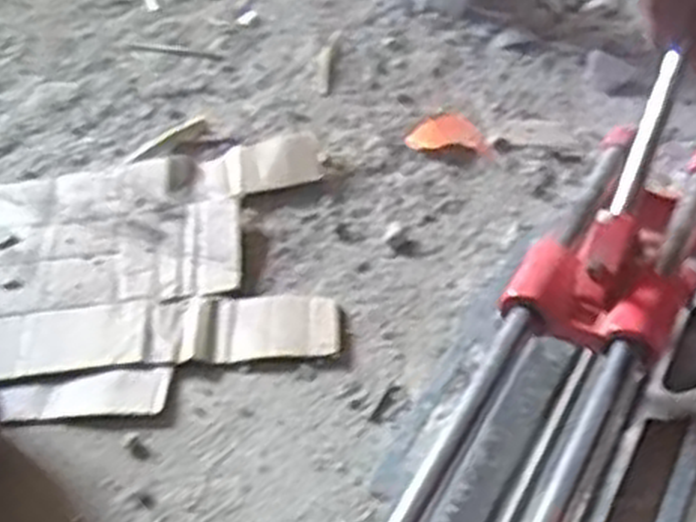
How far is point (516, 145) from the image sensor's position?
2.479 feet

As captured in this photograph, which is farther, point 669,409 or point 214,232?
point 214,232

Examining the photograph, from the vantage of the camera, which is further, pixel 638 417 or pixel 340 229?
pixel 340 229

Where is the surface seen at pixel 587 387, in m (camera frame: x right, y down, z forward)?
(0.135, 0.071, 0.540)

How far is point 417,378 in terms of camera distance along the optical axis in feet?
1.912

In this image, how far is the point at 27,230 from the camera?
71.3 centimetres

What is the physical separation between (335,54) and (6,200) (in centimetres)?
32.0

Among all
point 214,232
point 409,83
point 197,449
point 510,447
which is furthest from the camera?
point 409,83

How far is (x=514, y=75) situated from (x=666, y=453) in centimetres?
41.8

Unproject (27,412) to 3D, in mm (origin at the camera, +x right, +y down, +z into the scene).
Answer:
(-198, 94, 587)

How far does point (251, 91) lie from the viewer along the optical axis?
84.3 centimetres

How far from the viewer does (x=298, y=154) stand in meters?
0.749

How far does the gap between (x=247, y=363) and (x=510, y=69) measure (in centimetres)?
39.3

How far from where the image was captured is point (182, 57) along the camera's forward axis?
898mm

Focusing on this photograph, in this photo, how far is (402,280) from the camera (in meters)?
0.653

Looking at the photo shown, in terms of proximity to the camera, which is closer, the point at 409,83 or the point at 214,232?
the point at 214,232

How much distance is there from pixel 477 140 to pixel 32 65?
0.442 m

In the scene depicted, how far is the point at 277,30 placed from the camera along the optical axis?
92.0 centimetres

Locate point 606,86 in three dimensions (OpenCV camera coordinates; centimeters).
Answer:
(21.7, -14.6, 80.0)

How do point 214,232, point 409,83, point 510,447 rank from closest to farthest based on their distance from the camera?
point 510,447, point 214,232, point 409,83

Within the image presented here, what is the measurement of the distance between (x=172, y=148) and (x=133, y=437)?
0.288m

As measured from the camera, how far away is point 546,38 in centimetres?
87.4

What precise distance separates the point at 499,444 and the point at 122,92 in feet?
1.700
